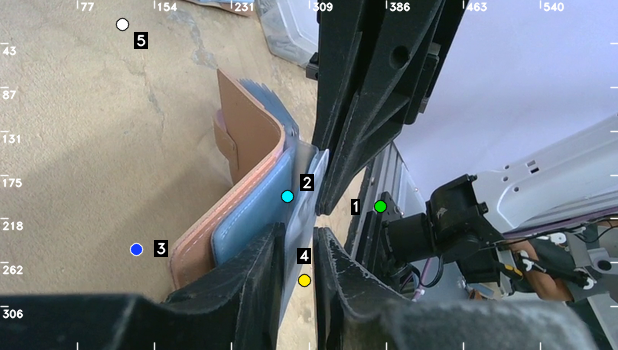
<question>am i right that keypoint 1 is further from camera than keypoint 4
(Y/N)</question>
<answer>Y</answer>
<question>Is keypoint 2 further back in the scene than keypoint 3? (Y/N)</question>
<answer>N</answer>
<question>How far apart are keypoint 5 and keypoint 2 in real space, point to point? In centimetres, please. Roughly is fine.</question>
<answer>18 centimetres</answer>
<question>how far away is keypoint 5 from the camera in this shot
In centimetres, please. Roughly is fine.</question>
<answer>23 centimetres</answer>
